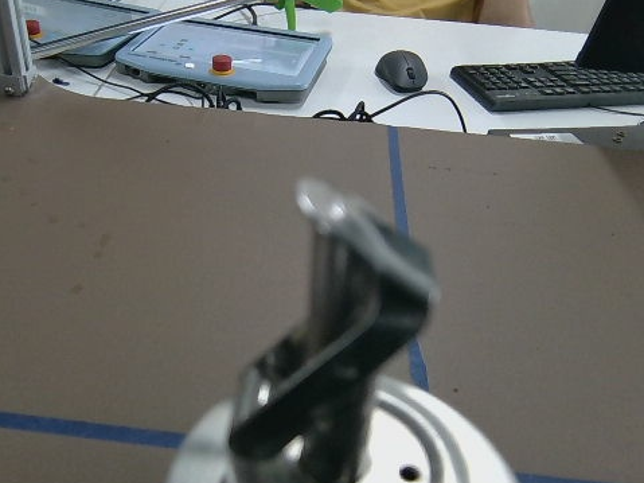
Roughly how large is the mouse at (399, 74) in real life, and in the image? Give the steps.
Real size ≈ 6.8 cm
Edges: (388, 86), (418, 56)
Size in pixels = √((418 − 388)² + (86 − 56)²) = 42 px
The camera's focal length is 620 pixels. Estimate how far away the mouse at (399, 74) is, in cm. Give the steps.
Distance = focal length × real size / size in pixels = 620 × 6.8 / 42 = 100.4 cm
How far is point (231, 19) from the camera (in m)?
1.10
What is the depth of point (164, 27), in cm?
103.3
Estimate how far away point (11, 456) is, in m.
0.32
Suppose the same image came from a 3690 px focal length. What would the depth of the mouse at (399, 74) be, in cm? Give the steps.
Distance = focal length × real size / size in pixels = 3690 × 6.8 / 42 = 597.4 cm
